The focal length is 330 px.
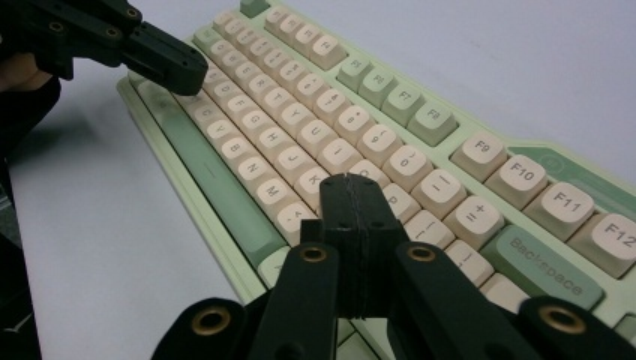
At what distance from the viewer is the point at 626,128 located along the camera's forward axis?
0.577ft

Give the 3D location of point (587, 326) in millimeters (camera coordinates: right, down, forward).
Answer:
(41, 22, 50)

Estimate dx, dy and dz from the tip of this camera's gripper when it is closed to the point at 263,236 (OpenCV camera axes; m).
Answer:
(-0.033, 0.016, 0.032)

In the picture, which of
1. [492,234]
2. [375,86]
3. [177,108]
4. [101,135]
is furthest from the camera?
[101,135]

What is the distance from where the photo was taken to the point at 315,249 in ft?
0.228

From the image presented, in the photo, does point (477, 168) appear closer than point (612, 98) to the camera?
Yes

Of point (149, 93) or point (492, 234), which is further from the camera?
point (149, 93)

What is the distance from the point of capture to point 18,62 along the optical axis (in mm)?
182

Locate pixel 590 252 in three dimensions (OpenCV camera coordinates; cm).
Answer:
(10.2, 2.7, 12.0)

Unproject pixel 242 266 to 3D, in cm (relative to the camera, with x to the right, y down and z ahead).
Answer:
(-3.2, 3.7, 14.2)

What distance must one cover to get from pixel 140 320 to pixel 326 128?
5.32 inches

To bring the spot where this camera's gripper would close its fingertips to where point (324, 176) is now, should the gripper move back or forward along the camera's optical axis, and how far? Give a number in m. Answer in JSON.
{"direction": "forward", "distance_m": 0.049}

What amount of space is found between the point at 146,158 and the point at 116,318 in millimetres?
106

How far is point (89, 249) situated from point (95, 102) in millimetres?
140

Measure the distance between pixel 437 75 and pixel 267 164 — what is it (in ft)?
0.439

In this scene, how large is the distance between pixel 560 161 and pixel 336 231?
128 mm

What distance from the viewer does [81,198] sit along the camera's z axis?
0.698ft

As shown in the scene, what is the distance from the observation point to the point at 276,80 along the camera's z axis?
0.211 m

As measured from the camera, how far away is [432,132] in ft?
0.524

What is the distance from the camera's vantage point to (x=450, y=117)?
15.9 cm

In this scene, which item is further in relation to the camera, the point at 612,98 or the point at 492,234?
the point at 612,98

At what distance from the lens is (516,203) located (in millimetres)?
137

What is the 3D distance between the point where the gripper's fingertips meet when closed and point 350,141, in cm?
6.7

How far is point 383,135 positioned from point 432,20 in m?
0.153

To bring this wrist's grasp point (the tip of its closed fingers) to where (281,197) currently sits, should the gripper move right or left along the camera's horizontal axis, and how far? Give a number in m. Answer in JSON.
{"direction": "left", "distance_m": 0.026}

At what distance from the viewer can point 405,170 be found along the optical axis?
15.1 centimetres

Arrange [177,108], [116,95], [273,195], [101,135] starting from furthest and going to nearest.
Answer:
[116,95], [101,135], [177,108], [273,195]
